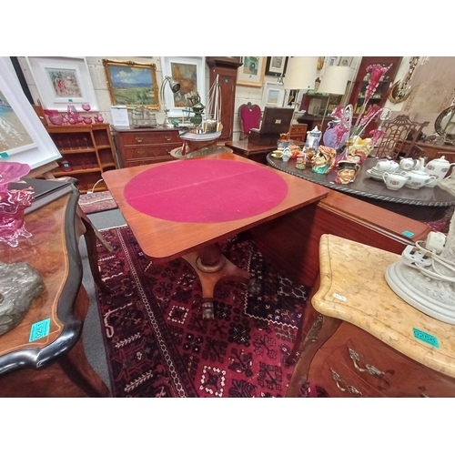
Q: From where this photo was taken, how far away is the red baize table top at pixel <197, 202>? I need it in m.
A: About 0.924 m
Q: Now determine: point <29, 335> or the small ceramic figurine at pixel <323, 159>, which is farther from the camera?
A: The small ceramic figurine at pixel <323, 159>
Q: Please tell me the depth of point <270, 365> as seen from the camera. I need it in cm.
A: About 106.6 cm
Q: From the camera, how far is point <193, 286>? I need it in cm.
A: About 139.3 cm
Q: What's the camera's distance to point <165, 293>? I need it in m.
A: About 1.338 m
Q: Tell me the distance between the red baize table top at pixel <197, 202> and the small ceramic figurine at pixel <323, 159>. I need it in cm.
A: About 85.3 cm
